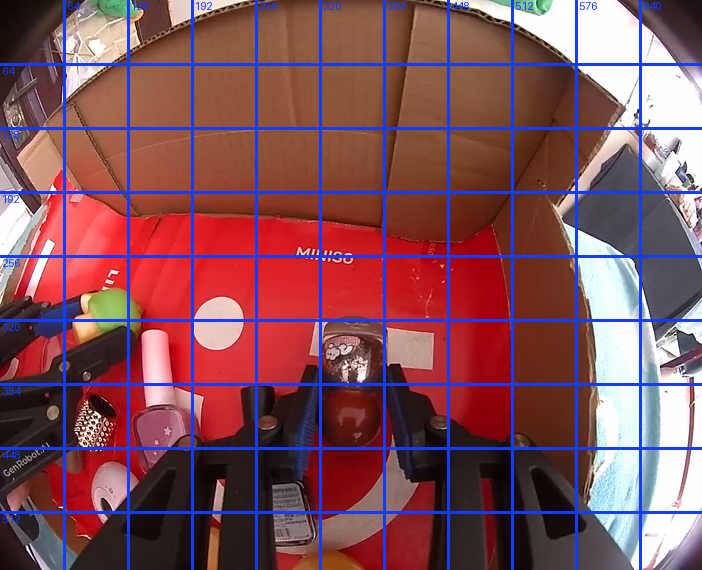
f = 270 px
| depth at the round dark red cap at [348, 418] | 0.097 m |
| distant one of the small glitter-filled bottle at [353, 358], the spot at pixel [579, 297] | the small glitter-filled bottle at [353, 358] |
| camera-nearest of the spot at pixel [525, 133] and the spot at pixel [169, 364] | the spot at pixel [525, 133] |
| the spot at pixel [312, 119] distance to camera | 0.102 m |
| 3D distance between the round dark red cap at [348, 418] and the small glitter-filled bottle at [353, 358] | 0.024 m |
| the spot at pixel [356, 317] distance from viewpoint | 0.116 m |
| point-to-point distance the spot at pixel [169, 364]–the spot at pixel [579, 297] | 0.185 m |
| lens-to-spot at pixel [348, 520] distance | 0.099 m |
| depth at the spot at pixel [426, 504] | 0.102 m |
